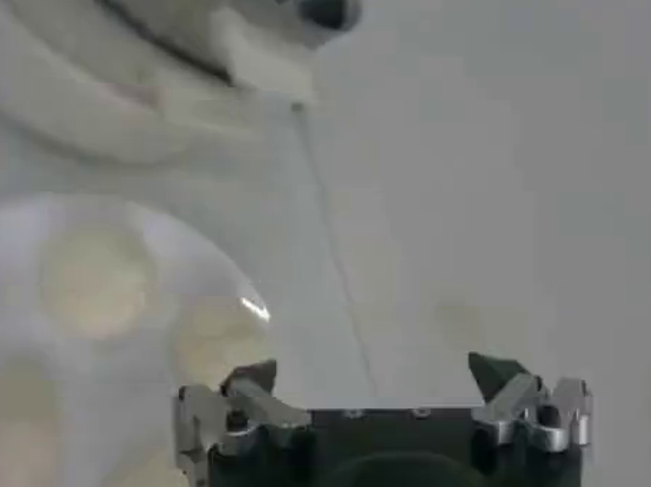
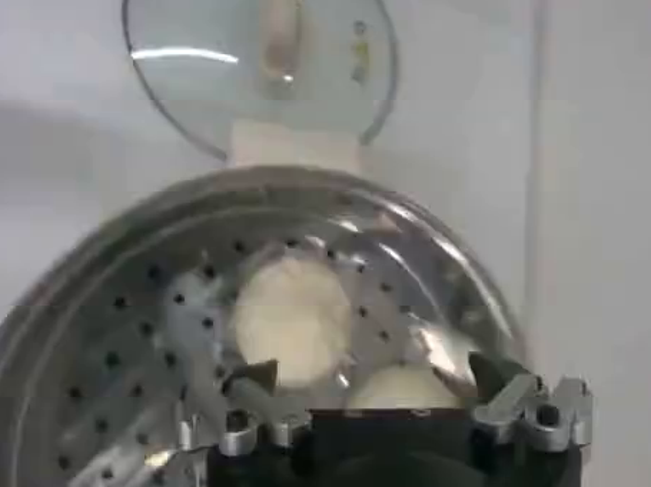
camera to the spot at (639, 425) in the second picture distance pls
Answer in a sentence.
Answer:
The camera sees the spot at (639, 425) in the second picture at a depth of 47.6 cm.
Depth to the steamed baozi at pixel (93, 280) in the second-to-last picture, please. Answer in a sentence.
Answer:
Along the camera's viewing axis, the steamed baozi at pixel (93, 280) in the second-to-last picture is 36.2 cm out.
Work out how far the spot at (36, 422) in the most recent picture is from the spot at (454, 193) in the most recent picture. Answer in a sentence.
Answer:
Going straight from the spot at (36, 422) in the most recent picture to the spot at (454, 193) in the most recent picture covers 42.9 cm.
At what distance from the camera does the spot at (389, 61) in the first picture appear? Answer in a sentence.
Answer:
The spot at (389, 61) in the first picture sits 61.8 cm from the camera.
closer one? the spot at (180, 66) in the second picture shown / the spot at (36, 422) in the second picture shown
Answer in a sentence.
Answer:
Of the spot at (180, 66) in the second picture shown and the spot at (36, 422) in the second picture shown, the shallower in depth is the spot at (36, 422) in the second picture shown.
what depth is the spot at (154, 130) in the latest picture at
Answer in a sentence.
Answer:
From the lens, the spot at (154, 130) in the latest picture is about 44.6 cm away.
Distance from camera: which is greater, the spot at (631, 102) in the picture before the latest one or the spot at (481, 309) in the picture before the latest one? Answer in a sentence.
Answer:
Between the spot at (631, 102) in the picture before the latest one and the spot at (481, 309) in the picture before the latest one, the more distant from the lens is the spot at (481, 309) in the picture before the latest one.
